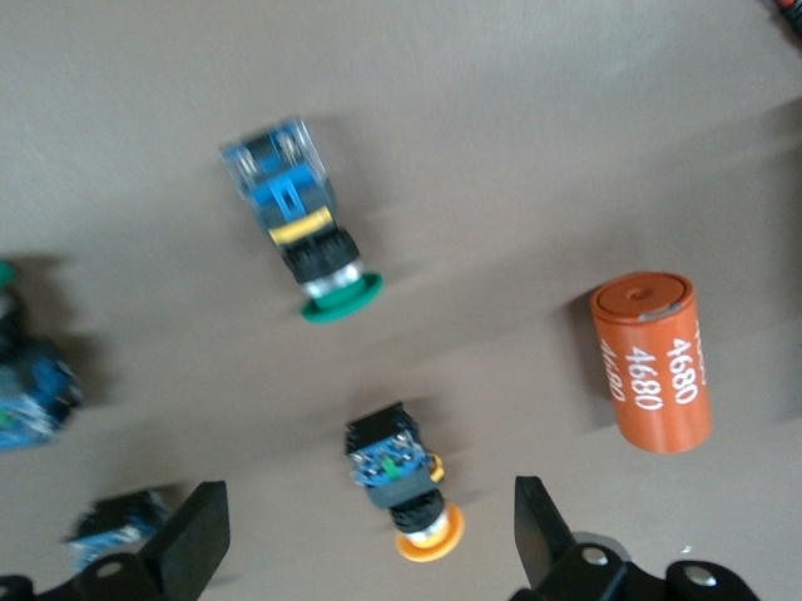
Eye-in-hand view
real length of the orange cylinder at <644, 312> (millimetres):
89
the orange cylinder at <644, 312> depth from viewpoint (millimetres):
214
